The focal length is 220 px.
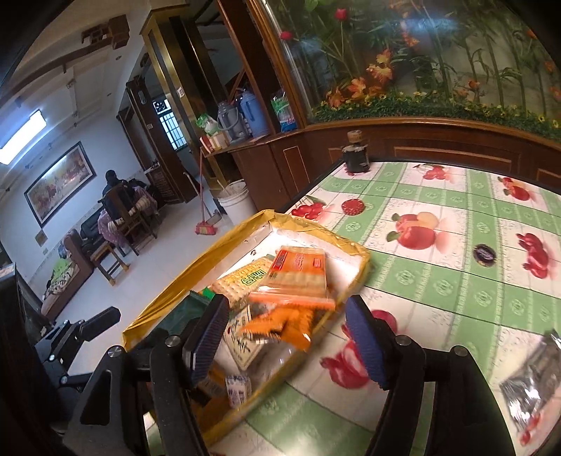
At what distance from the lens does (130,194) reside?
8.080ft

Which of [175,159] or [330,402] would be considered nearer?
[330,402]

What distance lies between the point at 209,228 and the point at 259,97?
1.373m

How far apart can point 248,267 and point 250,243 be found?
70 mm

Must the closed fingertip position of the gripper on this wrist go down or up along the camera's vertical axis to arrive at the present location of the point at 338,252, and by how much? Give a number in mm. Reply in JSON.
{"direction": "up", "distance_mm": 23}

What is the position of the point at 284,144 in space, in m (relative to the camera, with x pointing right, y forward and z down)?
(-0.012, 1.291, -0.622)

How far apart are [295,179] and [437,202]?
1.222 m

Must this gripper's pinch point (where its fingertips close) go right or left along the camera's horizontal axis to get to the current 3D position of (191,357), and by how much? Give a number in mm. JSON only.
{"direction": "left", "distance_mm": 37}

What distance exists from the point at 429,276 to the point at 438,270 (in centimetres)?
1.6

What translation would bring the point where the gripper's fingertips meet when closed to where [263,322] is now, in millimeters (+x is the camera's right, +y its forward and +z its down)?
(-20, 46, 32)

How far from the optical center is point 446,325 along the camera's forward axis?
0.514 feet

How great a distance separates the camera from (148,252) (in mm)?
2442

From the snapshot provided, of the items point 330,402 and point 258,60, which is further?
point 258,60

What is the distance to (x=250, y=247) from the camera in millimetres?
333

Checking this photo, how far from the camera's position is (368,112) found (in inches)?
37.46

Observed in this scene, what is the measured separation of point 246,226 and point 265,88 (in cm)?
135.4

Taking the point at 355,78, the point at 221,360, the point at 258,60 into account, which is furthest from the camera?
the point at 258,60

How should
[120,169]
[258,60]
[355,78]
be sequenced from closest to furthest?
[355,78] < [258,60] < [120,169]

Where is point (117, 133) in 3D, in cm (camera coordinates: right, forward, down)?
(-363.2, 314.9, -232.5)

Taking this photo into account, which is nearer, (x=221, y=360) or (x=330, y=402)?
(x=330, y=402)

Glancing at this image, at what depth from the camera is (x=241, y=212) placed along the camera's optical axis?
186.7 centimetres

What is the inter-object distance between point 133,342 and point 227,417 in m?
0.182

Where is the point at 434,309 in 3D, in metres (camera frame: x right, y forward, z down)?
(0.152, 0.176, 0.069)

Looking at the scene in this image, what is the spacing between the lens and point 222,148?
5.323ft

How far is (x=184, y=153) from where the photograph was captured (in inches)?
148.62

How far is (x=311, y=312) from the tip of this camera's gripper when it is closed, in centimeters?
5.7

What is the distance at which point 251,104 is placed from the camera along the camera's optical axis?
1.276 meters
